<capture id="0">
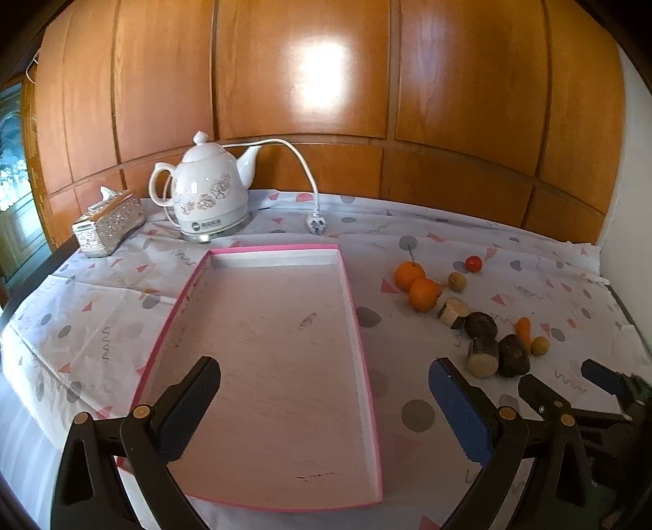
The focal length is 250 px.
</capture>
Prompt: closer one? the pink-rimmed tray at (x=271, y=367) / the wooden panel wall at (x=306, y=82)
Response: The pink-rimmed tray is nearer the lens.

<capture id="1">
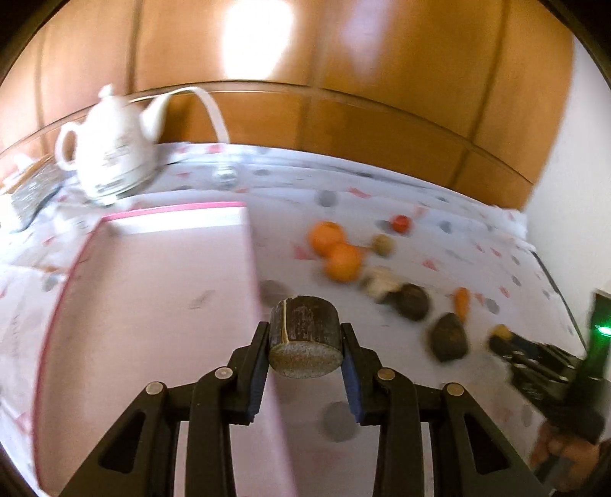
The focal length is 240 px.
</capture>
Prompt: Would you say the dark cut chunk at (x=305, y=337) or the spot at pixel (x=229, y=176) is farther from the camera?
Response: The more distant is the spot at pixel (x=229, y=176).

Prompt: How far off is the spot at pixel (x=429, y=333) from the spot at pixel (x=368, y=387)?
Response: That's roughly 17.3 cm.

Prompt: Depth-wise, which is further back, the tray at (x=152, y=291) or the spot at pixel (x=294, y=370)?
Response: The tray at (x=152, y=291) lies farther out.

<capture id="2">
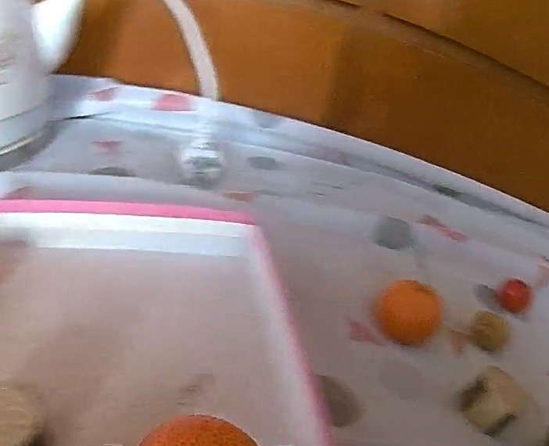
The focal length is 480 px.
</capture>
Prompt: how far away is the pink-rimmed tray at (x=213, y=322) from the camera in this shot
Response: About 24.3 cm from the camera.

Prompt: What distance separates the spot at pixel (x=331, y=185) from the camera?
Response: I'd estimate 43.6 cm.

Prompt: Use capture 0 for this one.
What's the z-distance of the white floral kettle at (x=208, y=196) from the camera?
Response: I'd say 37.4 cm.

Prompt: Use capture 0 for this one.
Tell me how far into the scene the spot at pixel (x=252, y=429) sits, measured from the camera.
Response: Close to 16.6 cm.

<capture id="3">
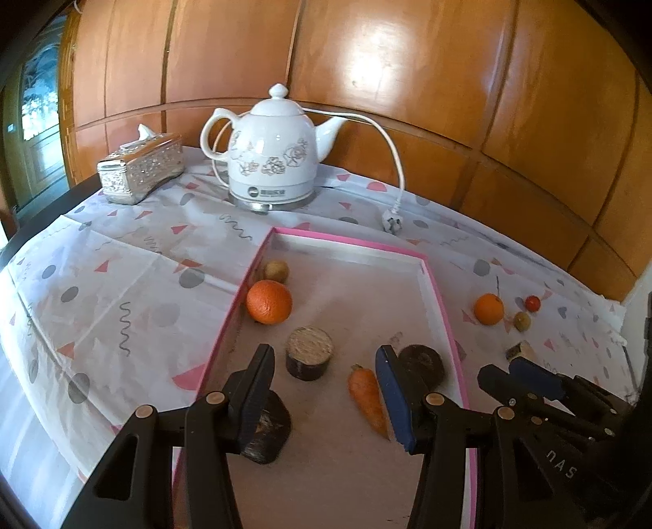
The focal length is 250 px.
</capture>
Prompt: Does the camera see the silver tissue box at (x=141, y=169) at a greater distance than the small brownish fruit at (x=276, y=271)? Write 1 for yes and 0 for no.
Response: 1

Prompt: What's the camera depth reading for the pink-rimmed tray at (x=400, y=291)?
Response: Roughly 27.2 cm from the viewpoint.

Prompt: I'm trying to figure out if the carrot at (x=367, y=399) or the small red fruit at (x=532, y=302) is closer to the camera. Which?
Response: The carrot is nearer.

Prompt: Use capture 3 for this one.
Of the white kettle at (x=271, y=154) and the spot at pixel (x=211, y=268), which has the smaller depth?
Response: It's the spot at pixel (x=211, y=268).

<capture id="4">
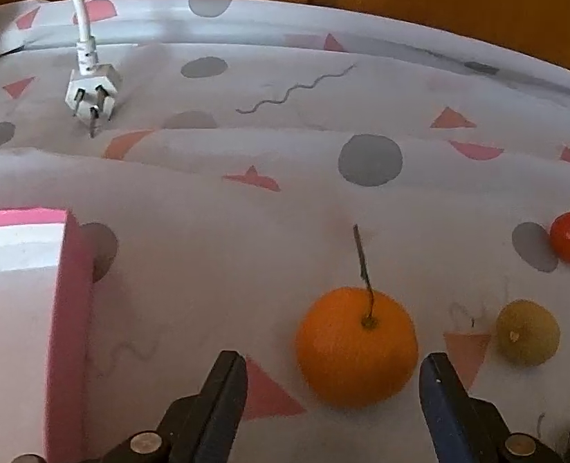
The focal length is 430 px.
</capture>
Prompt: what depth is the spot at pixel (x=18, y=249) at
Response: Its depth is about 14.6 cm.

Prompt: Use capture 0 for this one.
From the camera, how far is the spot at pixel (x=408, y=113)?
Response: The spot at pixel (x=408, y=113) sits about 39.7 cm away.

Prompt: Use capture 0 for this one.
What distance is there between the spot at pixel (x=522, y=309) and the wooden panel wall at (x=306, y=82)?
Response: Roughly 56.5 cm.

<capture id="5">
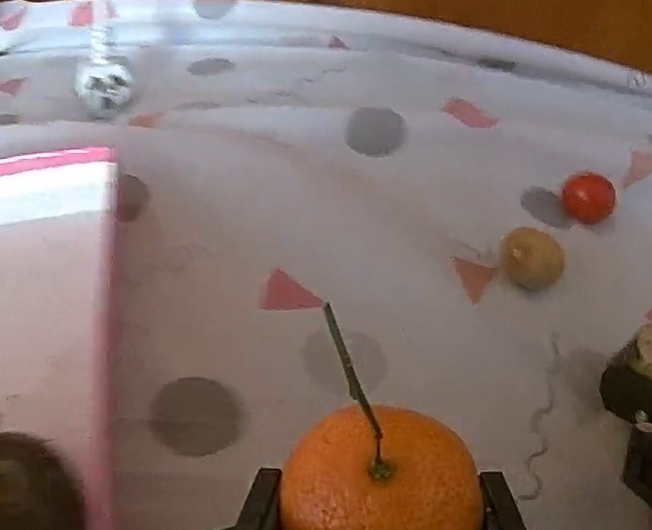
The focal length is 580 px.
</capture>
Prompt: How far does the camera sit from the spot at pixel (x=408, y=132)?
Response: It's 29.7 cm away.

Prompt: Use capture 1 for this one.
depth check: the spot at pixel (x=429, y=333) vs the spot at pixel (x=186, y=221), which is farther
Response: The spot at pixel (x=186, y=221) lies farther out.

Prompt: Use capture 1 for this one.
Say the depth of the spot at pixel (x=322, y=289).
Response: It's roughly 22.5 cm from the lens.

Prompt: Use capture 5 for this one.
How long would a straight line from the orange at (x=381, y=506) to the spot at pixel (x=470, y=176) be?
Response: That's roughly 23.6 cm.

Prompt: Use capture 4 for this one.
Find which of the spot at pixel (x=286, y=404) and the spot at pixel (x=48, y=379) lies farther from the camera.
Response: It's the spot at pixel (x=286, y=404).

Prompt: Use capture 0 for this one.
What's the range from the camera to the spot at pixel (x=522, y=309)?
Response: Maybe 29.2 cm.

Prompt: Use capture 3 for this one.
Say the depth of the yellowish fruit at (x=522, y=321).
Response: Approximately 26.3 cm.

